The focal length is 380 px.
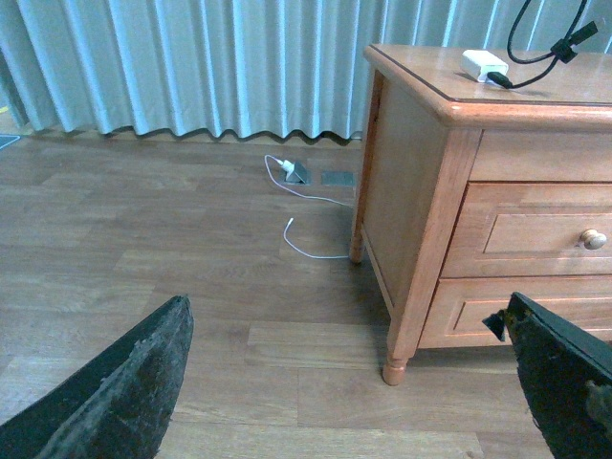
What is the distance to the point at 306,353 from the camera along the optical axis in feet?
2.46

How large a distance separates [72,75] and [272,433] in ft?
5.21

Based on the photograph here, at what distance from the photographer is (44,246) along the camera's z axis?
39.59 inches

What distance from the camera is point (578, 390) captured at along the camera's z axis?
0.245 feet

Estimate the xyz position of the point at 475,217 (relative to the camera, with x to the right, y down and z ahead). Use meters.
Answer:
(0.212, -0.022, 0.475)

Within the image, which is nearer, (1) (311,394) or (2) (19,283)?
(1) (311,394)

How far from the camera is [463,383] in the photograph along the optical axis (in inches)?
27.54

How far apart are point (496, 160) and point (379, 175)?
0.32 m

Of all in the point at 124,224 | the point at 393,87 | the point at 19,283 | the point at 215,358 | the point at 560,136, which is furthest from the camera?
the point at 124,224

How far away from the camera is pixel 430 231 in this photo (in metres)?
0.48

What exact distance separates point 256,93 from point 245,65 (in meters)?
0.12

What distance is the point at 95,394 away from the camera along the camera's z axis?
65 mm

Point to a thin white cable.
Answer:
[306,196]

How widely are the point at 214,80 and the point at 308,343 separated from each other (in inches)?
46.43

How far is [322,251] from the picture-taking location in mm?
1033

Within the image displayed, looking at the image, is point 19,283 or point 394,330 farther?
point 19,283

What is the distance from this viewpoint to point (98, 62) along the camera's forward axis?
1.48 metres

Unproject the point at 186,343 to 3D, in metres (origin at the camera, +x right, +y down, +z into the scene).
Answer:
(-0.031, 0.028, 0.099)
